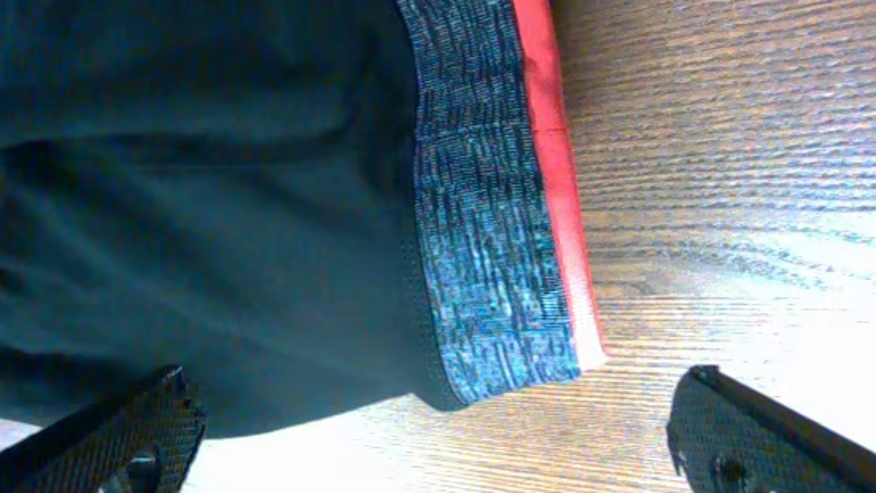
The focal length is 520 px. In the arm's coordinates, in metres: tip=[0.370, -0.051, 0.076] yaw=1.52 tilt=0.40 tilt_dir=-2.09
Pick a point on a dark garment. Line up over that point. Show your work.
Dark garment: pixel (175, 97)
Spot straight below the gripper: (496, 298)
Offset right in the image ≈ -0.127 m
Offset up in the image ≈ 0.049 m
Image right, in the arm's axes = (cos(yaw), sin(yaw)) = (cos(1.52), sin(1.52)) = (0.051, 0.999)
Image up, in the arm's axes = (-sin(yaw), cos(yaw)) = (-0.999, 0.051)
Move = offset right · image right + offset up · image up = -0.127 · (0.051, 0.999) + 0.049 · (-0.999, 0.051) = (-0.055, -0.124) m
Goal = tip + move = (0.370, -0.051) + (-0.055, -0.124) = (0.315, -0.175) m
Distance to move = √((-0.055)² + (-0.124)²) = 0.136 m
Lined up before moving (within 0.02 m)? 0.136 ≥ 0.02, so no
